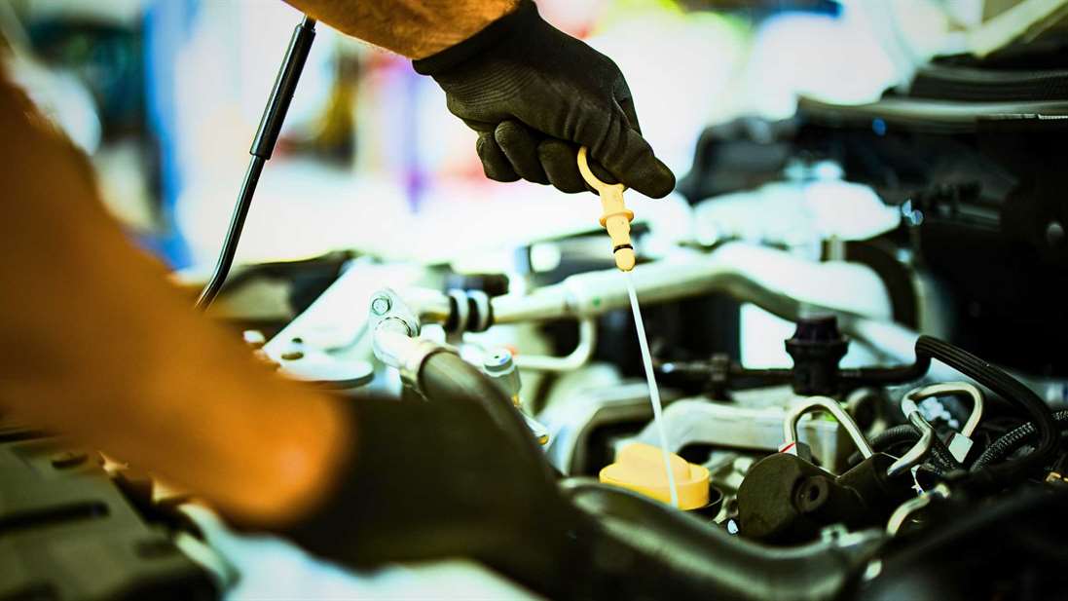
The breadth of the metal pipe at column 703, row 278 is about 4.0 cm.
A gripper closing on the black work glove at column 449, row 488 needs an opening of about 10.3 cm.
As for the yellow oil filler cap at column 655, row 477 and the metal pipe at column 703, row 278, the farther away is the metal pipe.
Judging from the image, the yellow dipstick handle is about 9.2 cm long.
The longest visible dimension of the yellow oil filler cap at column 655, row 477 is 6.9 cm.
